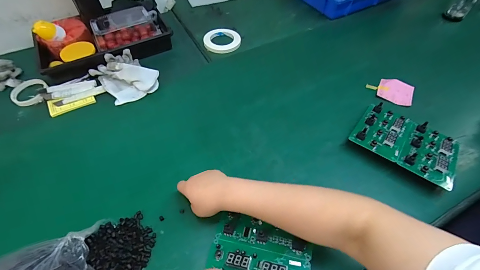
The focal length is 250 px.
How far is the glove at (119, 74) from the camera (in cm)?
69.2
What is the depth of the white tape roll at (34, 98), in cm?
68.3
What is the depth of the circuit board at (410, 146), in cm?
55.6
